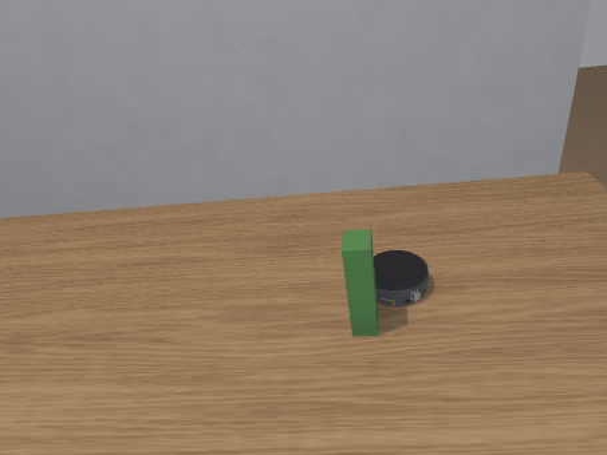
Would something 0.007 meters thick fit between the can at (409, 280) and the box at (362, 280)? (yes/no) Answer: Yes
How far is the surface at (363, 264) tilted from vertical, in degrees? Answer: About 0 deg
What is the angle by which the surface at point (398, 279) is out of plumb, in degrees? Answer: About 88 deg
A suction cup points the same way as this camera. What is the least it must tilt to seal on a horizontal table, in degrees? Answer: About 60 deg
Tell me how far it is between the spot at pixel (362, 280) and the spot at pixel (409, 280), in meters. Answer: About 0.095 meters
